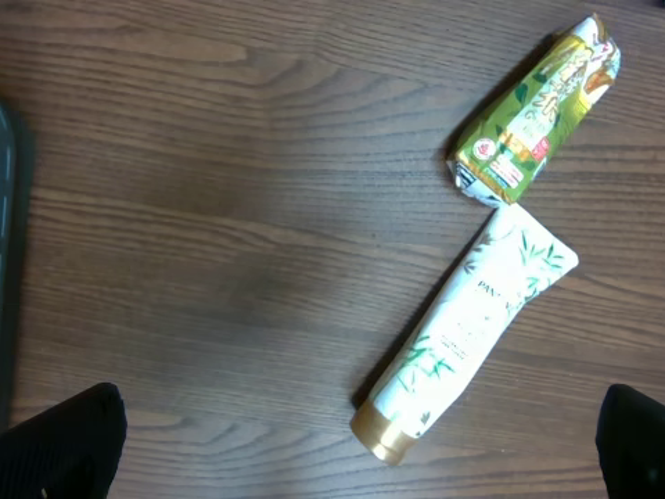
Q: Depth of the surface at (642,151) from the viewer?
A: The surface at (642,151) lies at roughly 13.5 in from the camera.
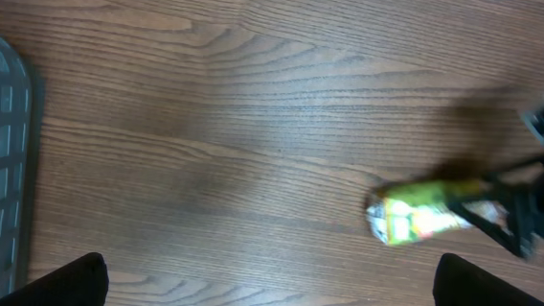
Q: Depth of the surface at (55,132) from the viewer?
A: The surface at (55,132) lies at roughly 12.7 in from the camera.
